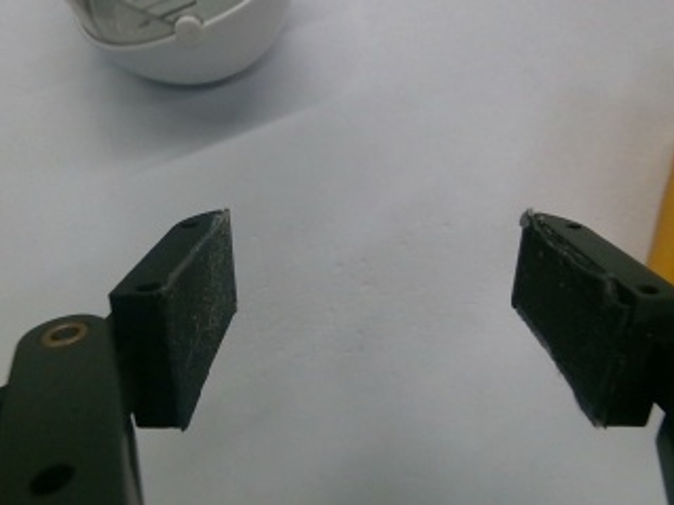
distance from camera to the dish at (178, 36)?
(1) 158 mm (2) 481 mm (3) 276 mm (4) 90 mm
1
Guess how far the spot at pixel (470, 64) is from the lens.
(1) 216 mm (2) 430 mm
1
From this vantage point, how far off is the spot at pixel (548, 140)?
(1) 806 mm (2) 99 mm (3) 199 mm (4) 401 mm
3
